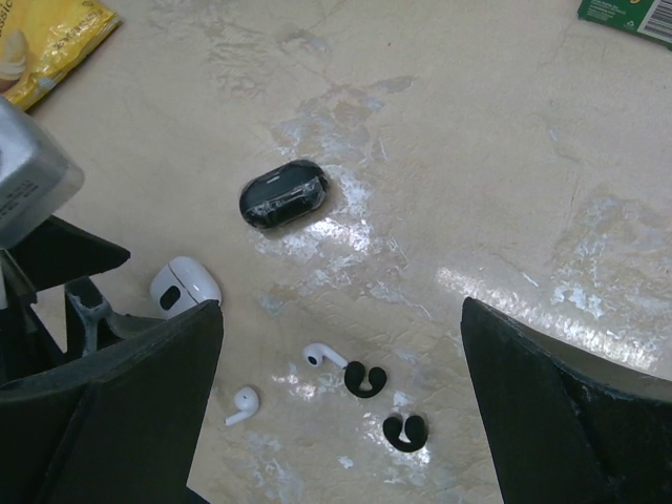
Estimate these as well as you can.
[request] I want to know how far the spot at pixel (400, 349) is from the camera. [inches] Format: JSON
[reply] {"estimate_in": 10.7}
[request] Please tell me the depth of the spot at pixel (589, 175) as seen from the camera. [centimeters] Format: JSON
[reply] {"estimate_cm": 26.2}
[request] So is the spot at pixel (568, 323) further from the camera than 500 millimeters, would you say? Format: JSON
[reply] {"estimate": false}
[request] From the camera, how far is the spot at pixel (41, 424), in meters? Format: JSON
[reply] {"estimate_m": 0.061}
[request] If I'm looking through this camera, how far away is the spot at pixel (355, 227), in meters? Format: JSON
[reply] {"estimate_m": 0.295}
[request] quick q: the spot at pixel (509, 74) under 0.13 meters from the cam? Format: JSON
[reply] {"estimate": false}
